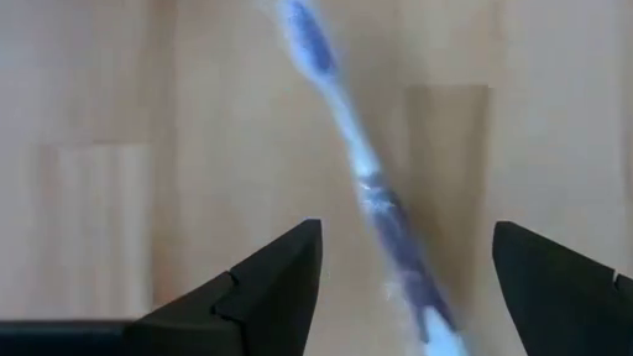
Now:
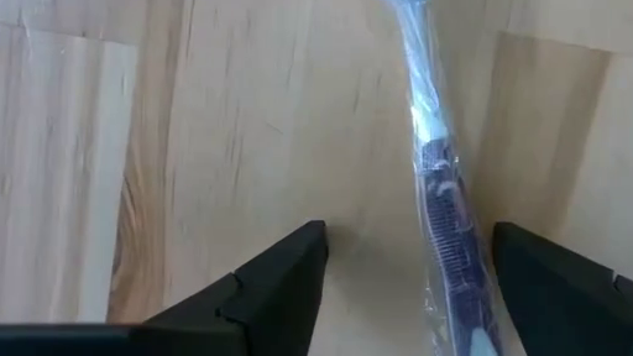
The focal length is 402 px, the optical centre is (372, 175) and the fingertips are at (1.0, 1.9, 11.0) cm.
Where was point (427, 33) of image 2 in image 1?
[348, 105]
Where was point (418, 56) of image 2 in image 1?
[345, 121]
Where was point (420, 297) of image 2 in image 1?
[380, 288]
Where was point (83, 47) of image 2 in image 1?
[105, 152]
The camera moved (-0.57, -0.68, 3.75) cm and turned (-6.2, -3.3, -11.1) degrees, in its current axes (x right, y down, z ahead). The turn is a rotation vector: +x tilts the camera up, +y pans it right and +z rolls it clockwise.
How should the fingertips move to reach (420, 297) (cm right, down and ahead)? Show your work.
Match in image 1: (380, 288)
Lens distortion: small
With the camera's turn undone = (380, 288) rotated by (6.2, 3.3, 11.1) degrees = (385, 244)
Disparity in y = 244 - 297 = -53 px
Pixels from centre = 244 - 175 = 69 px
Depth = (focal length * move down - pixels from centre * move ahead) / disparity = (402 * (-0.68) - 69 * 3.75) / (-53) = (-273.36 - 258.75) / (-53) = -532.11 / (-53) = 10.0 cm
Right of the camera = (x - centre x) * depth / focal length = (420 - 372) * 10.0 / 402 = 1.2 cm
Down from the camera = (y - centre y) * depth / focal length = (297 - 175) * 10.0 / 402 = 3.0 cm
From the fingertips = (right, down, depth) - fingertips = (1.2, 3.0, 10.0) - (1.0, 1.9, 11.0) = (0.2, 1.1, -1.0) cm
Between the fingers? yes
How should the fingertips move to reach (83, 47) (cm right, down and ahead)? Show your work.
Match in image 1: (105, 152)
Lens distortion: small
With the camera's turn undone = (105, 152) rotated by (6.2, 3.3, 11.1) degrees = (146, 62)
Disparity in x = 146 - 83 = 63 px
Pixels from centre = 146 - 372 = -226 px
Depth = (focal length * move right - pixels from centre * move ahead) / disparity = (402 * (-0.57) - (-226) * 3.75) / 63 = (-229.14 - (-847.5)) / 63 = 618.36 / 63 = 9.8 cm
Right of the camera: about -7.2 cm
Down from the camera: about -3.2 cm
From the fingertips = (right, down, depth) - fingertips = (-7.2, -3.2, 9.8) - (1.0, 1.9, 11.0) = (-8.2, -5.1, -1.2) cm
Between the fingers? no
